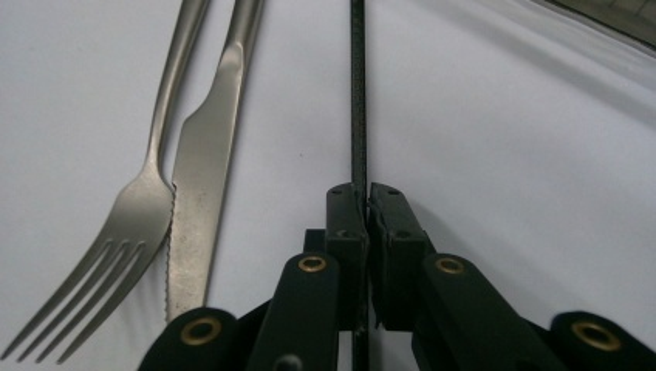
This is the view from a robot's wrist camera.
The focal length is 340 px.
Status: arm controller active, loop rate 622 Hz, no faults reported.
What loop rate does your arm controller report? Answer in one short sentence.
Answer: The arm controller reports a loop rate of 622 Hz.
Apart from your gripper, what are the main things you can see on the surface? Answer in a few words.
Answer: A fork, a knife and a thin black rod.
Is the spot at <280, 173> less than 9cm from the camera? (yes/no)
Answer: no
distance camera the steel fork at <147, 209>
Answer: 11.9cm
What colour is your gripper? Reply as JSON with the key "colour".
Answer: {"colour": "black"}
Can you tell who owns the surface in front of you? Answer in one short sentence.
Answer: I can't tell from the photo who owns the surface.
